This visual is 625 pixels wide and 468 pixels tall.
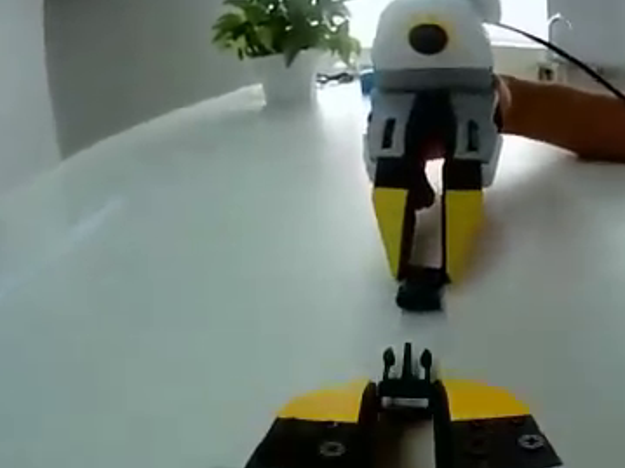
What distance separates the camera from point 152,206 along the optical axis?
352mm

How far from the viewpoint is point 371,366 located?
0.474 ft

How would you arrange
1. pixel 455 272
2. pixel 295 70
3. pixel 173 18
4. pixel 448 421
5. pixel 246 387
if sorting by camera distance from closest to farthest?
1. pixel 448 421
2. pixel 246 387
3. pixel 455 272
4. pixel 295 70
5. pixel 173 18

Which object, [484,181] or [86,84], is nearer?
[484,181]

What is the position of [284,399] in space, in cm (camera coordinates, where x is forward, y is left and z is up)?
(13.7, 1.3, -6.5)

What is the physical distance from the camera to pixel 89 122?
223.5 centimetres

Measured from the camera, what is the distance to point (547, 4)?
149.2 cm

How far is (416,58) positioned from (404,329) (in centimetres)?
15.4

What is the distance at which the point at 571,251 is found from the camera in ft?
0.60

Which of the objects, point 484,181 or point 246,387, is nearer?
point 246,387

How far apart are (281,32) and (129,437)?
2.573ft

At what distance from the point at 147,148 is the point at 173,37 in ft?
5.98

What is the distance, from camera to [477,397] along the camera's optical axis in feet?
0.28

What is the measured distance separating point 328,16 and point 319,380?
82.7cm

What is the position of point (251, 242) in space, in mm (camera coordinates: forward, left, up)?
(254, 42, -6)

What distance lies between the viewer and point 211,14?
1.93m

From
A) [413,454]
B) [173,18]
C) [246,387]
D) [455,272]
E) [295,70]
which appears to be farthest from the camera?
[173,18]

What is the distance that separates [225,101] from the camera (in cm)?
111.3

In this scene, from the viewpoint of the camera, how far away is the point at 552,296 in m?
0.15

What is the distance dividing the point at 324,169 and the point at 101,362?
275mm

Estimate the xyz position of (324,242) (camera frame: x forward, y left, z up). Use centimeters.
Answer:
(24.0, -0.8, -0.6)

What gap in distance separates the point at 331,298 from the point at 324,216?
0.10 meters

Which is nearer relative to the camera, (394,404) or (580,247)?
(394,404)
